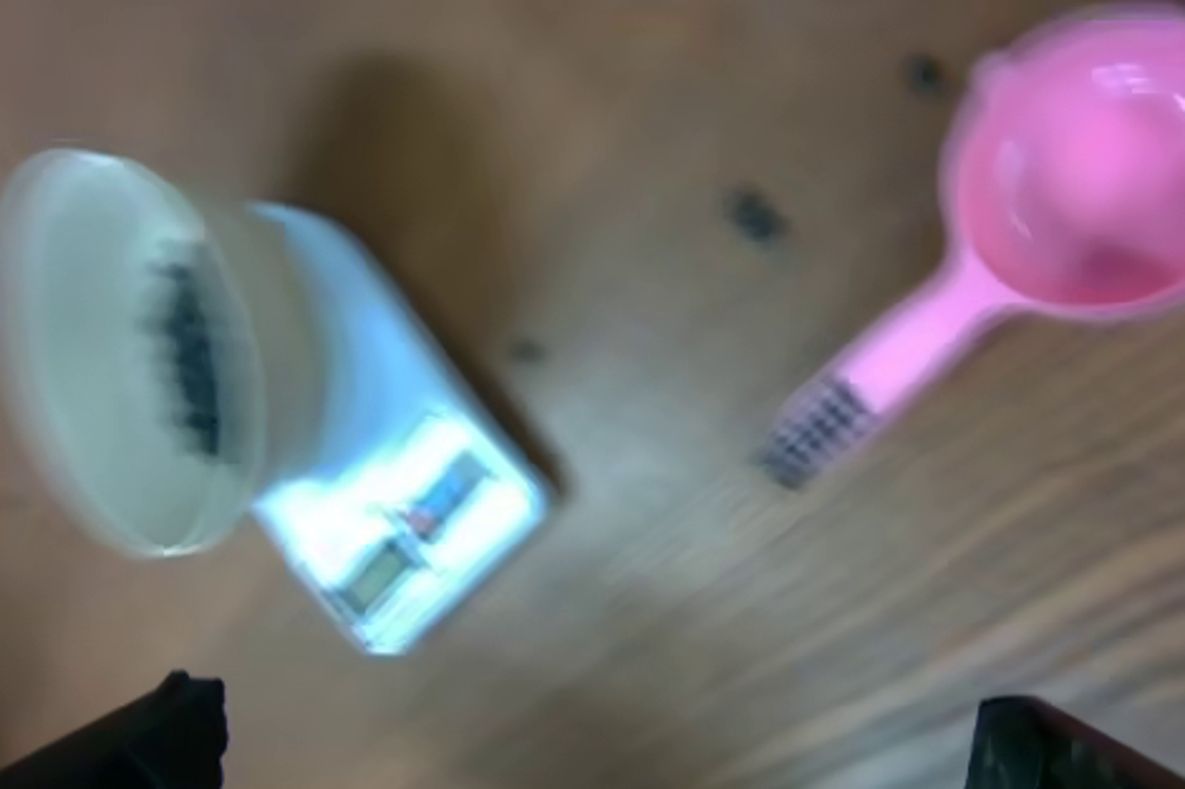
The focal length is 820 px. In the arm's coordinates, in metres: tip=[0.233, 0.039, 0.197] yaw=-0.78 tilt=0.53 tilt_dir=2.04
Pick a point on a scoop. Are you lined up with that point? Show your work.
Scoop: at (1108, 165)
Spot straight below the gripper: (902, 405)
Error right in the picture: about 0.046 m
Error up in the picture: about 0.070 m
Picture right, in the arm's axes = (cos(yaw), sin(yaw)) = (cos(-0.78), sin(-0.78)) = (0.711, -0.703)
Picture up, in the arm's axes = (-sin(yaw), cos(yaw)) = (0.703, 0.711)
Move = error right * picture right + error up * picture up = 0.046 * (0.711, -0.703) + 0.070 * (0.703, 0.711) = (0.082, 0.017) m
Goal = tip + move = (0.233, 0.039) + (0.082, 0.017) = (0.315, 0.056) m
Length of the move = sqrt(0.082^2 + 0.017^2) = 0.084 m
Lined up (within 0.02 m)? 0.084 >= 0.02, so no
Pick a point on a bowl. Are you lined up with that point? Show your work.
Bowl: at (122, 346)
Spot straight below the gripper: (902, 405)
Error right in the picture: about -0.364 m
Error up in the picture: about -0.008 m, ignoring height (the point only appears above the landing spot because of the viewpoint)
Picture right, in the arm's axes = (cos(yaw), sin(yaw)) = (cos(-0.78), sin(-0.78)) = (0.711, -0.703)
Picture up, in the arm's axes = (-sin(yaw), cos(yaw)) = (0.703, 0.711)
Move = error right * picture right + error up * picture up = -0.364 * (0.711, -0.703) + (-0.008) * (0.703, 0.711) = (-0.264, 0.250) m
Goal = tip + move = (0.233, 0.039) + (-0.264, 0.250) = (-0.031, 0.289) m
Length of the move = sqrt((-0.264)^2 + 0.250^2) = 0.364 m
Lined up (within 0.02 m)? 0.364 >= 0.02, so no
